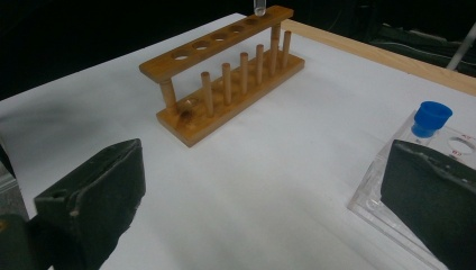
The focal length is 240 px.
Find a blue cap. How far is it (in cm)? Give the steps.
Pixel: (433, 114)
Edge pixels: (420, 136), (439, 104)
Apparent span = √((439 - 420)² + (136 - 104)²) = 37 px
Physical span ≈ 2.2 cm
Distance from the camera = focal length × physical span / apparent span = 240 × 2.2 / 37 = 14.3 cm
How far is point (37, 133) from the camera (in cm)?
31.5
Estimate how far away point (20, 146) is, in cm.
29.9
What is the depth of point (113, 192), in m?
0.069
